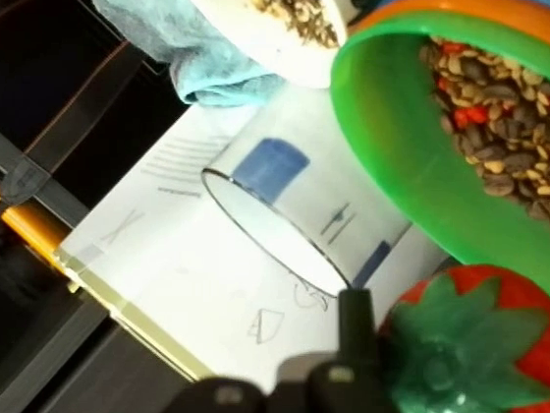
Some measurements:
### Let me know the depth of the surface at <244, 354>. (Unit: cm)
30.8

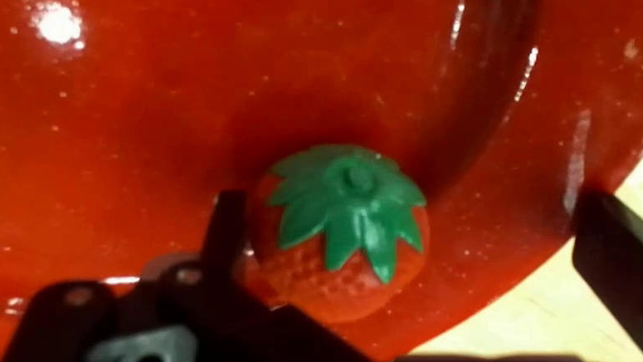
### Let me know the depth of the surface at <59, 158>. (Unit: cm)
15.2

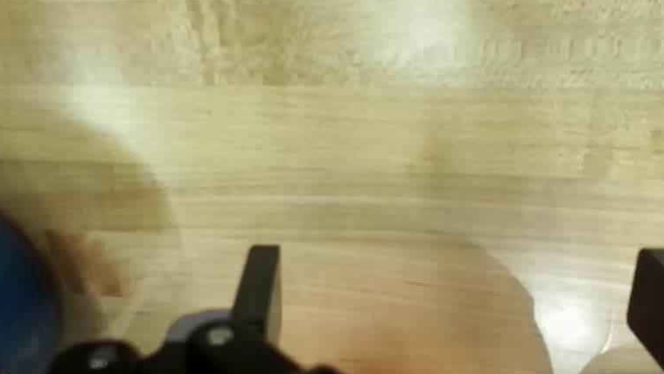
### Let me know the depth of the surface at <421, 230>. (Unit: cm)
20.3

